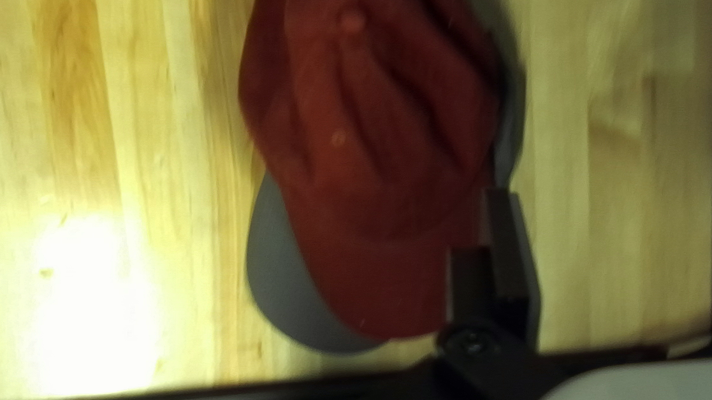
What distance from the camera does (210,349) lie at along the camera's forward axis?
0.55m

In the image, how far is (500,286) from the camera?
4.27 inches

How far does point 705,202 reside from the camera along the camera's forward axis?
1.828ft

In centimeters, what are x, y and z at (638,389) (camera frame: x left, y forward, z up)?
(-3.1, 7.0, -2.1)

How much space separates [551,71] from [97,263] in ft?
1.27

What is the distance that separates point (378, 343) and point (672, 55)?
1.112 feet

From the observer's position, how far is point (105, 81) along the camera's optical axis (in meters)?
0.53

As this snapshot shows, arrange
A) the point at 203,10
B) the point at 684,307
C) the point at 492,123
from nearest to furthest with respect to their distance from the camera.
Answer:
the point at 492,123
the point at 203,10
the point at 684,307

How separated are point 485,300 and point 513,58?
0.46m

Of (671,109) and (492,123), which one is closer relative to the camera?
(492,123)

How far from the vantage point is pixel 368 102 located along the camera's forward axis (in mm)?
395

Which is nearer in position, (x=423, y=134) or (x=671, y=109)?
(x=423, y=134)

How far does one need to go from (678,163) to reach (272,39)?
0.35m

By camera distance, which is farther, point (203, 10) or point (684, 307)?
point (684, 307)

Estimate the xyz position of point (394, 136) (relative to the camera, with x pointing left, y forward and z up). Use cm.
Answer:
(-2.4, 39.7, 3.7)

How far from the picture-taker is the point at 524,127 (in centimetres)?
54.4

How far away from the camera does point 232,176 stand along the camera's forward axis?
0.54 m

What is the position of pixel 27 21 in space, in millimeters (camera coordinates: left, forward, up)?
(236, 522, 128)

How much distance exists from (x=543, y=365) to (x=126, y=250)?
0.49 metres

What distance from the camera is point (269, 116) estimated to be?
1.434ft

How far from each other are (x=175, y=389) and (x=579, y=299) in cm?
34.2

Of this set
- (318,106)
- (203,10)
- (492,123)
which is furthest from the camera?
(203,10)

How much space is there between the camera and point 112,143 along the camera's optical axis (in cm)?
53.1
